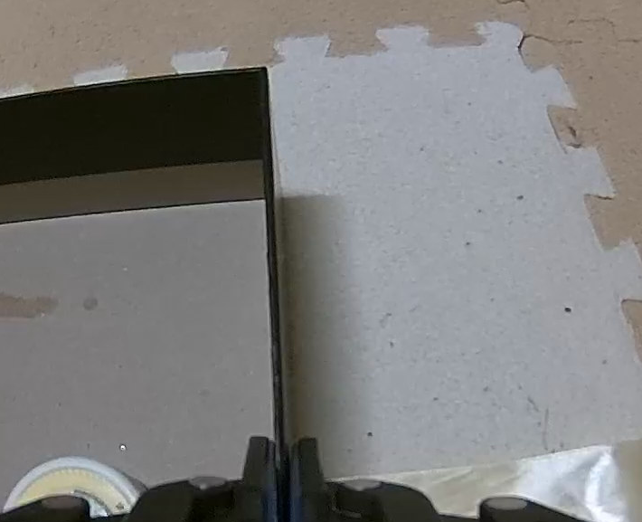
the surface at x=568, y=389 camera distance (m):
0.218
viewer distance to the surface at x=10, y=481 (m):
0.202
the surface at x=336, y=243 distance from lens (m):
0.247
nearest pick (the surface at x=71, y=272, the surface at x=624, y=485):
surface at x=624, y=485
